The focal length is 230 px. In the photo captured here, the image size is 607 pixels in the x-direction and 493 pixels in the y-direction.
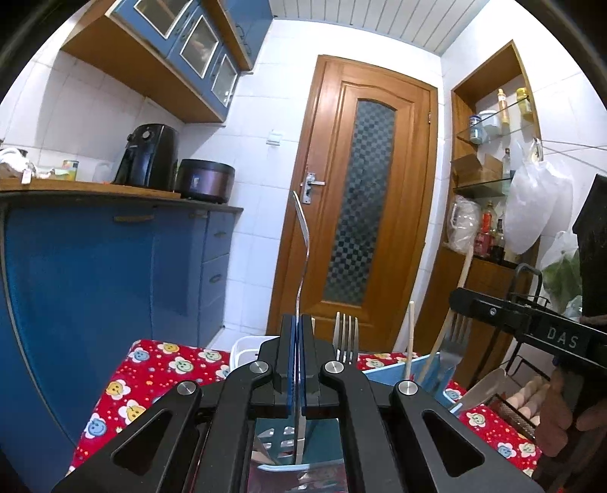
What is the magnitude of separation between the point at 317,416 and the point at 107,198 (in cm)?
55.0

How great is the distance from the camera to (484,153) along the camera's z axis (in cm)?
99.2

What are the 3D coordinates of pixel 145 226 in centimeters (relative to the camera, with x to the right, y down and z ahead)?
(-42.3, -9.2, 54.2)

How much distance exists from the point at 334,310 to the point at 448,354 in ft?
4.146

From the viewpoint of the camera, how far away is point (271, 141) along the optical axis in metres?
1.278

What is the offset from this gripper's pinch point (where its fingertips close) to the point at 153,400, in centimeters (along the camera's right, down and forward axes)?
(-18.0, 13.9, 7.9)

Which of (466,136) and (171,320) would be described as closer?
(171,320)

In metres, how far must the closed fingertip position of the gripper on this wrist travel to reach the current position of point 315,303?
1.303

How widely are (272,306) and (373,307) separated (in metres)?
0.633

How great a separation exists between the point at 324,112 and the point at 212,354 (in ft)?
4.550

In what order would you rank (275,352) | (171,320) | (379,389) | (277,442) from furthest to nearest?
(171,320), (277,442), (275,352), (379,389)

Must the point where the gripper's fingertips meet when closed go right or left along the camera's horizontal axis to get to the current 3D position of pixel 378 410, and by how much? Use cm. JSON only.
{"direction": "right", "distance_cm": 2.4}

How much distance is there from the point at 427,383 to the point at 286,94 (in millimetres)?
1572

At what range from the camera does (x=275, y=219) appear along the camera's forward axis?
4.462ft

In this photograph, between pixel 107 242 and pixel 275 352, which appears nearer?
pixel 275 352

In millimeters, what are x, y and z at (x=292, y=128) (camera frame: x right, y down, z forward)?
(-37, -791, 1258)

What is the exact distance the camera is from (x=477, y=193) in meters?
0.971

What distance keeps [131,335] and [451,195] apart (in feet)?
5.321

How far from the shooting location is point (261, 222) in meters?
1.367

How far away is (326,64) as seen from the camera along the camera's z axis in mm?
1142

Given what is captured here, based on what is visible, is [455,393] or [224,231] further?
[224,231]

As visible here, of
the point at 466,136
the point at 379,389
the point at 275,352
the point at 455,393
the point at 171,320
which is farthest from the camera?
the point at 466,136

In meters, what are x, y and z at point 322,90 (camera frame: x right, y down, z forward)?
(0.147, -1.056, 1.183)

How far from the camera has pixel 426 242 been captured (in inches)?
52.28

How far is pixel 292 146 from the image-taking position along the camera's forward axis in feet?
4.198

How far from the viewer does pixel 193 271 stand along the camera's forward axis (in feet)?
3.024

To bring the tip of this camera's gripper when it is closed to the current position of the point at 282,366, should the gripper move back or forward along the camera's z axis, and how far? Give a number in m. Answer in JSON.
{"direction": "back", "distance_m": 0.051}
